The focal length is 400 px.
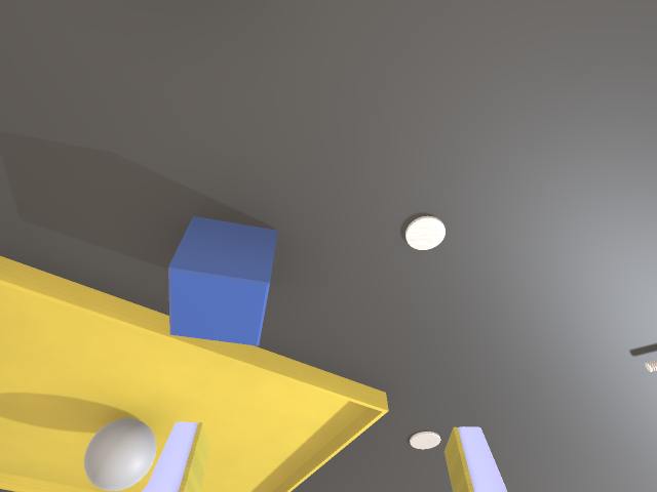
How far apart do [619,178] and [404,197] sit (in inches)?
3.74

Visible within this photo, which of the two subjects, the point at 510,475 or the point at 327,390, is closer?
the point at 327,390

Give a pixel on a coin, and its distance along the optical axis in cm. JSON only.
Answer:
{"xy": [425, 233], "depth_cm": 19.0}

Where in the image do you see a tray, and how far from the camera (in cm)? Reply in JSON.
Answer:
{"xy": [156, 387], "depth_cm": 25.8}

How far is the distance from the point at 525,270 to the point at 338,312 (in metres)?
0.101

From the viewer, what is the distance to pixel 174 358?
24.1cm

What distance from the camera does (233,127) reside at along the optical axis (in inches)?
6.30

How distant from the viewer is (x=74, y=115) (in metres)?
0.156

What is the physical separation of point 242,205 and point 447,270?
0.108m

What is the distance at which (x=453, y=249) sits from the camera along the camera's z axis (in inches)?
7.82

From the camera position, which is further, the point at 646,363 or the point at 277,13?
the point at 646,363

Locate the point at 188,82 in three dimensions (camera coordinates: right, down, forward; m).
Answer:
(-0.053, -0.062, 0.149)

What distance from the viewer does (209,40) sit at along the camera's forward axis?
0.463 feet

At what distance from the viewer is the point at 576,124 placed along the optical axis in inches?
6.36

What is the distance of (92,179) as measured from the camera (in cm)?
17.3

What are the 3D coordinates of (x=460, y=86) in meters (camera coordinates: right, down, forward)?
(0.050, -0.061, 0.152)

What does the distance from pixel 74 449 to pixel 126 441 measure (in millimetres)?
89

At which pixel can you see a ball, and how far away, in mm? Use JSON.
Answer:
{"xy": [120, 454], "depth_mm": 247}

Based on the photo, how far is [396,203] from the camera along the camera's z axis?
182mm

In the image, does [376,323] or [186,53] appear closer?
[186,53]

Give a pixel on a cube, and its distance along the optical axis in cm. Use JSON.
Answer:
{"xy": [221, 281], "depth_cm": 15.6}
